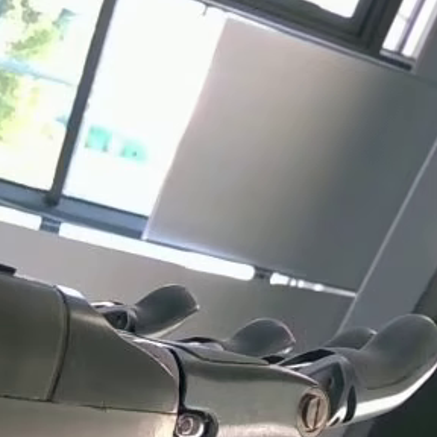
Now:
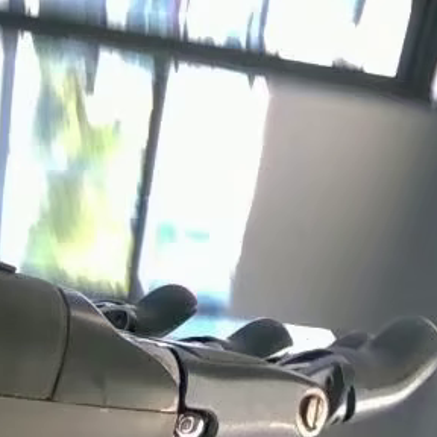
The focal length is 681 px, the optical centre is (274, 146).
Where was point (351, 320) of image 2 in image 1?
[272, 255]
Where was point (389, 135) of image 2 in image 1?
[333, 80]
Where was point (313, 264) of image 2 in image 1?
[241, 194]
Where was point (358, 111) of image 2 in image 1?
[307, 52]
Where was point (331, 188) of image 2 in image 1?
[270, 123]
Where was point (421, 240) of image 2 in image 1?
[349, 185]
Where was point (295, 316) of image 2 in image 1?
[216, 241]
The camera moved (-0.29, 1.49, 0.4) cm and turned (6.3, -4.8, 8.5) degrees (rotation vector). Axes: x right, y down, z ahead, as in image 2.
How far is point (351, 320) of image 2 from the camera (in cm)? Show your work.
Match in image 1: (272, 255)
Lens distortion: small
With the camera's turn undone = (272, 255) rotated by (-6.3, 4.8, -8.5) degrees = (352, 329)
Shift in y = 329 - 320 = 9 px, too small to triangulate
Depth ≈ 169.3 cm
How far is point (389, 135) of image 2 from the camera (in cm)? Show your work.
Match in image 1: (333, 80)
Lens distortion: small
With the camera's turn undone = (333, 80) rotated by (-6.3, 4.8, -8.5) degrees = (385, 142)
Shift in y = 142 - 135 = 7 px, too small to triangulate
Depth ≈ 153.6 cm
